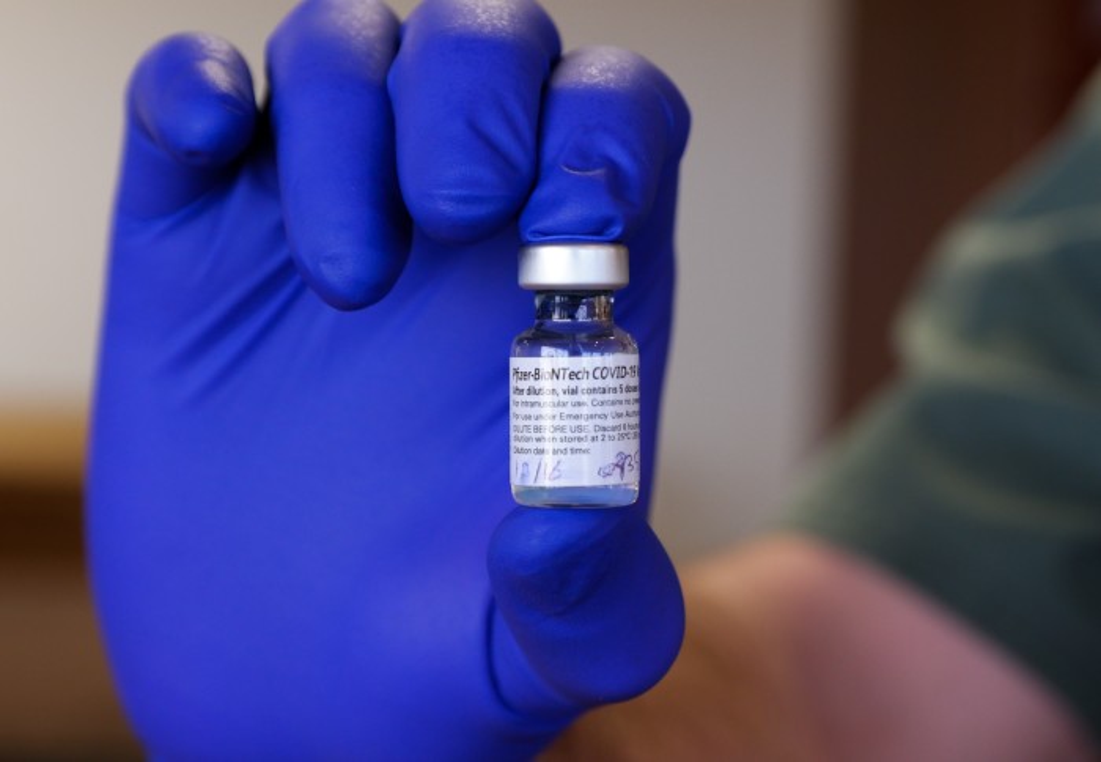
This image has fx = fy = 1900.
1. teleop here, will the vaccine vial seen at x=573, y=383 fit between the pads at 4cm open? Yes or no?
Yes
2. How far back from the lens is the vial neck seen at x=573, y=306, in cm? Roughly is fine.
Approximately 25cm
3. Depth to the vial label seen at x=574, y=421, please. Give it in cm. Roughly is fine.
Approximately 24cm
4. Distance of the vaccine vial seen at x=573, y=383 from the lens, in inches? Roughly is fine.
Approximately 9in
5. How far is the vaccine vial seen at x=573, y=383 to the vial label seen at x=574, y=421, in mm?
Approximately 5mm
